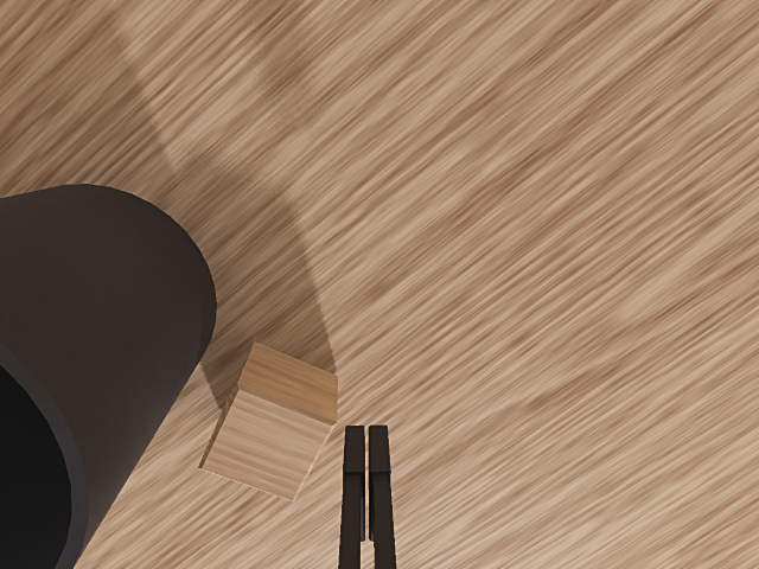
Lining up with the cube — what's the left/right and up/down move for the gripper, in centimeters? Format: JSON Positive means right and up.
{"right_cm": -3.0, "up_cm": 0.2}
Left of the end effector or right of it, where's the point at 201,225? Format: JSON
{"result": "left"}
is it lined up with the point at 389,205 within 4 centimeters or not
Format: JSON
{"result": false}
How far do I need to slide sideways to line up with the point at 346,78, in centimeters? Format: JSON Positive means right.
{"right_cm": -0.5}
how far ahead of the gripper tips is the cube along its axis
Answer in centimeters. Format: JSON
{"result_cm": 1.5}
